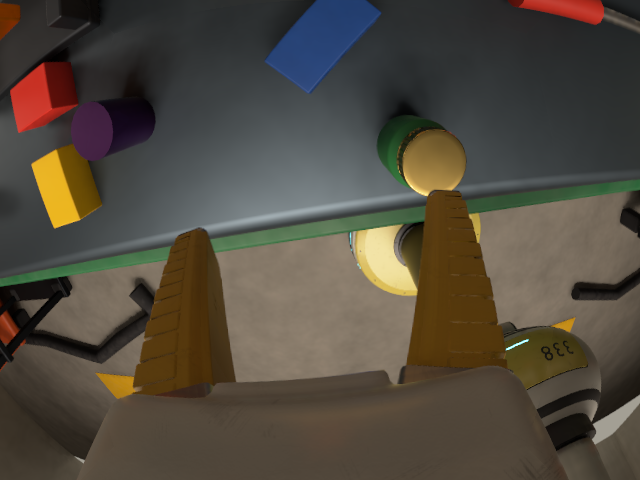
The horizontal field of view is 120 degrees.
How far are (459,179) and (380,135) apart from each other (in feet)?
0.31

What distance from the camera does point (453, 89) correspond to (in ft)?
0.88

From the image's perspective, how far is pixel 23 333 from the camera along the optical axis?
38.35 inches

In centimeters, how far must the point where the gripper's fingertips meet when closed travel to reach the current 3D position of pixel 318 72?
15.0

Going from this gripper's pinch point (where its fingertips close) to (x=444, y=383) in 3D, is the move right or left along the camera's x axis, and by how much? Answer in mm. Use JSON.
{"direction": "right", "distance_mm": 22}

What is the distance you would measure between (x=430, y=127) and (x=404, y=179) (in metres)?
0.05

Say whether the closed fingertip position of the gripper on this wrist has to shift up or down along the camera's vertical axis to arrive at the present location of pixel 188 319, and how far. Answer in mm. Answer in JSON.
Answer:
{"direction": "down", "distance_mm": 31}

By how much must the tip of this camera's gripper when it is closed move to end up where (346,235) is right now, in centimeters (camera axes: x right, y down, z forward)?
(11.0, -1.3, 108.5)

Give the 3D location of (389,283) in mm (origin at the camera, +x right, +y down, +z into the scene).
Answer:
(242, 151, 1036)

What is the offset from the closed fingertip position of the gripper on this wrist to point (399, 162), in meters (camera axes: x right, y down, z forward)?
(0.064, -0.055, 0.060)

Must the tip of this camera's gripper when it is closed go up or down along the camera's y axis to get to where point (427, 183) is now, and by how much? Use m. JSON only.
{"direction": "up", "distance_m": 0.039}

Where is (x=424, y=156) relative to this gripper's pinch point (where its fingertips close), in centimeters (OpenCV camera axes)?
(8.0, -5.8, 4.6)

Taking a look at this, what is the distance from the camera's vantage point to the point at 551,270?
1.34 meters

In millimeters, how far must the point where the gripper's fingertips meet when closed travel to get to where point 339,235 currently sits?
1089

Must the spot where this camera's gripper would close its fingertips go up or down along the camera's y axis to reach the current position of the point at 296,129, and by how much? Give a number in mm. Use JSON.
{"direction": "up", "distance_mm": 106}

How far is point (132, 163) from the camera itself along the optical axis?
30.4 cm

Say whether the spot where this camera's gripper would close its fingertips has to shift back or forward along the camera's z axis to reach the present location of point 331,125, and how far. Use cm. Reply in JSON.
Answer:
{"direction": "forward", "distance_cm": 12.2}

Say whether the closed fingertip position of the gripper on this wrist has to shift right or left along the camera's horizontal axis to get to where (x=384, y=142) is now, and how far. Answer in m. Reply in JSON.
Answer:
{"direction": "right", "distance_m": 0.059}

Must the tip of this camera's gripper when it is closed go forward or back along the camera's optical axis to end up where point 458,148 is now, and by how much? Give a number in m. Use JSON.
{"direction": "forward", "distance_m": 0.042}

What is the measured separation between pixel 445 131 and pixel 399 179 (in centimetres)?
6.1
